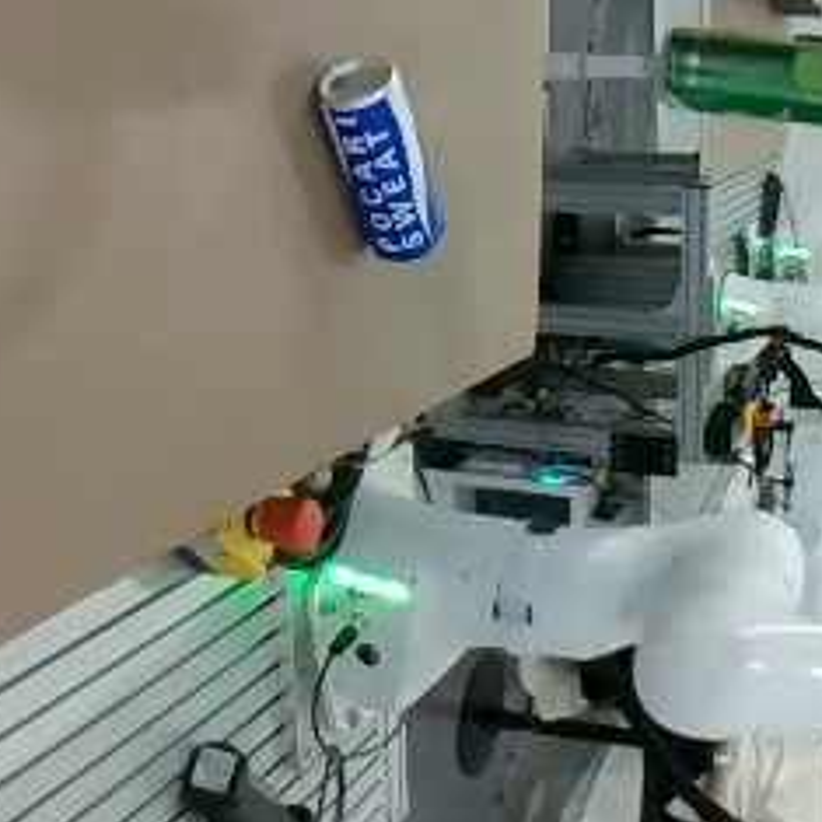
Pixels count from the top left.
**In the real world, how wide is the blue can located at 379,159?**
Probably around 2.1 inches.

